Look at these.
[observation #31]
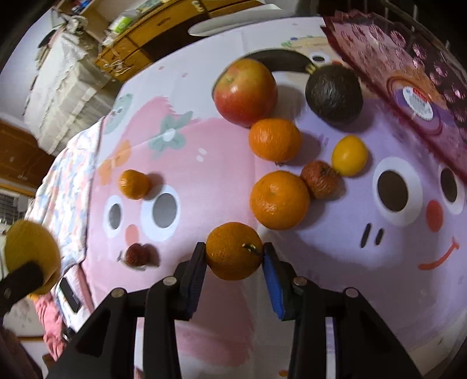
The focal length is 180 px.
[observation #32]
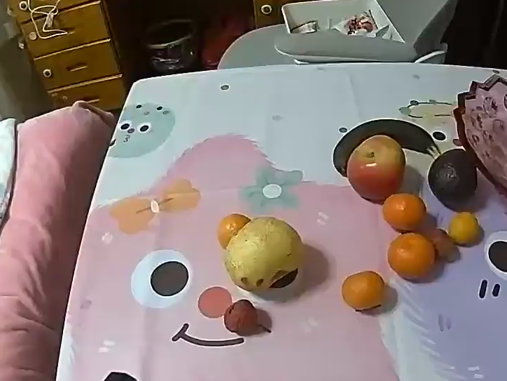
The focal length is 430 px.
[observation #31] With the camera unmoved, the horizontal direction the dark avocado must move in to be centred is left.
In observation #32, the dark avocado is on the right.
